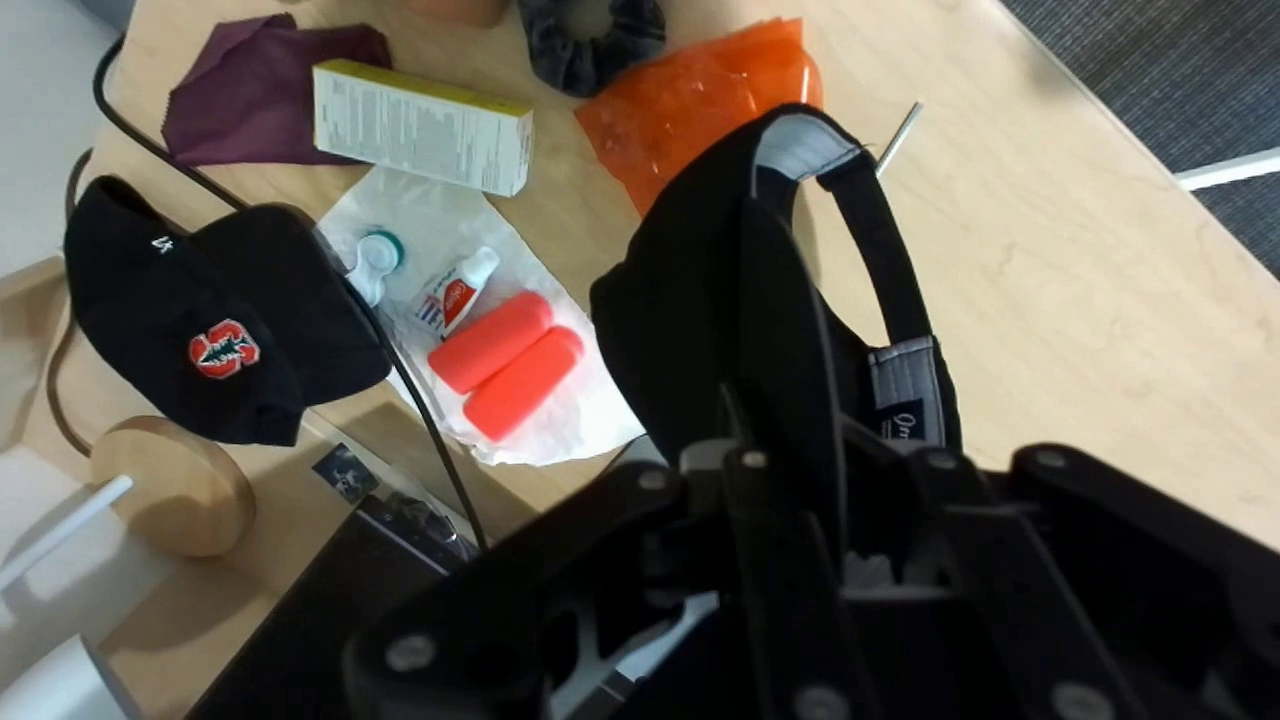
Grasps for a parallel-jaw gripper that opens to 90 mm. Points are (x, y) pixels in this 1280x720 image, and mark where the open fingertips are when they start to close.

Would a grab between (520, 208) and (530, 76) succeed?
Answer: No

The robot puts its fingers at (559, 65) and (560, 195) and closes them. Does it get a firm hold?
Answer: No

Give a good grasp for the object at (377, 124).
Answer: [[425, 55], [438, 183]]

